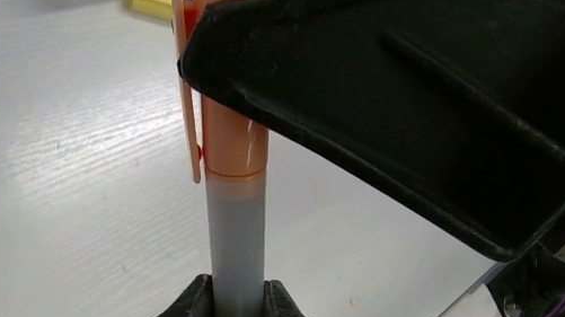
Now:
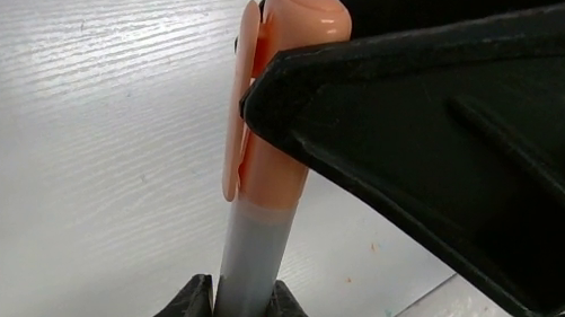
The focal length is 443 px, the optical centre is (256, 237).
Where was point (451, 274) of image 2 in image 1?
[435, 316]
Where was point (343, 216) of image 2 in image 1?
[318, 276]
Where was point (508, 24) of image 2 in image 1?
moved
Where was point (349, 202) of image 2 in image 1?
[321, 262]
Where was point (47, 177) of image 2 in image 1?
[37, 280]
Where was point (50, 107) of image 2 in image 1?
[34, 218]
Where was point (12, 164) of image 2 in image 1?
[4, 272]
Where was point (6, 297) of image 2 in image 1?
out of view
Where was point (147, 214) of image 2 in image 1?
[130, 301]
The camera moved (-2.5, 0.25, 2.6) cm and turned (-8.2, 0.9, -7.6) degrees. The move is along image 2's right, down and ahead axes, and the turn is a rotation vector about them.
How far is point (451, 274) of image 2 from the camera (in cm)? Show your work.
Match in image 1: (435, 316)
Lens distortion: small
With the camera's turn undone = (435, 316) rotated by (8.2, -0.9, 7.6) degrees = (416, 274)
Shift in x = 416 - 451 = -35 px
Pixels from centre = 416 - 256 = 160 px
Depth = (focal length * move right - pixels from centre * move ahead) / shift = (443 * (-2.5) - 160 * 2.6) / (-35) = (-1107.5 - 416) / (-35) = -1523.5 / (-35) = 43.5 cm
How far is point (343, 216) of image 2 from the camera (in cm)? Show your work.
Match in image 1: (318, 276)
Lens distortion: small
With the camera's turn undone = (318, 276) rotated by (8.2, -0.9, 7.6) degrees = (309, 220)
Shift in x = 309 - 343 = -34 px
Pixels from centre = 309 - 256 = 53 px
Depth = (focal length * move right - pixels from centre * move ahead) / shift = (443 * (-2.5) - 53 * 2.6) / (-34) = (-1107.5 - 137.8) / (-34) = -1245.3 / (-34) = 36.6 cm
